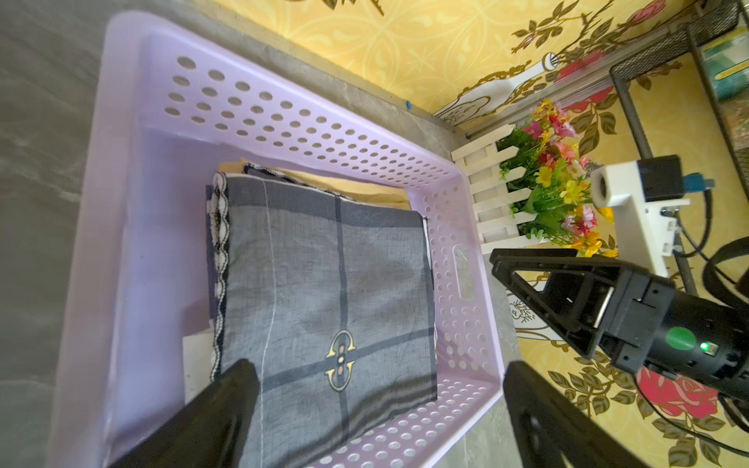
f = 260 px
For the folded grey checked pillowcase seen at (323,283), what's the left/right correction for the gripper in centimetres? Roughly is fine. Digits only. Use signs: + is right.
-4
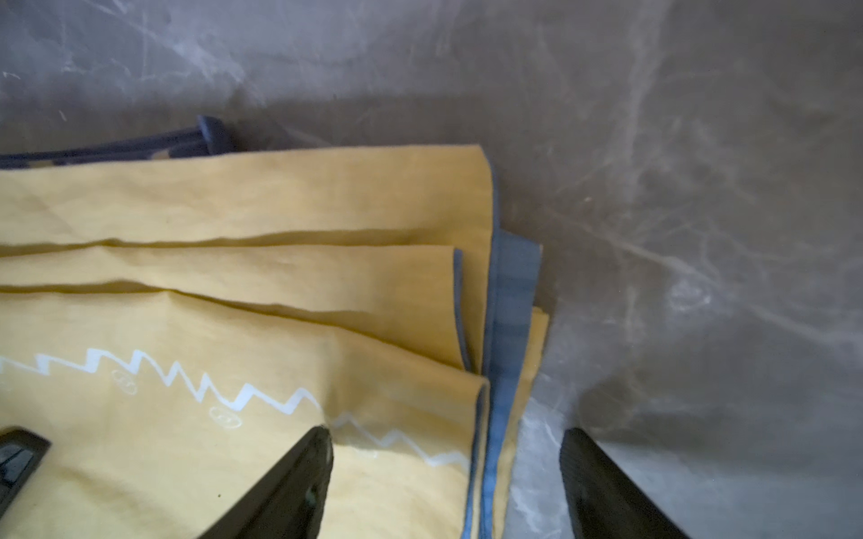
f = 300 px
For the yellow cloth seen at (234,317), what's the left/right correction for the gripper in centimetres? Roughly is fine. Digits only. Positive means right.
-6
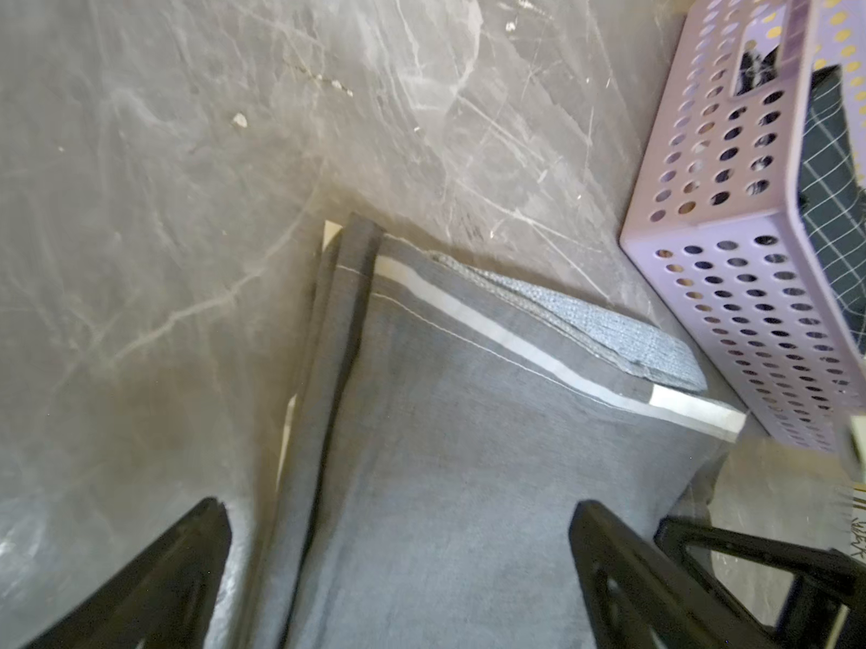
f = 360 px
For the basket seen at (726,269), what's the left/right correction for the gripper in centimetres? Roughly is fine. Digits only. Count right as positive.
19
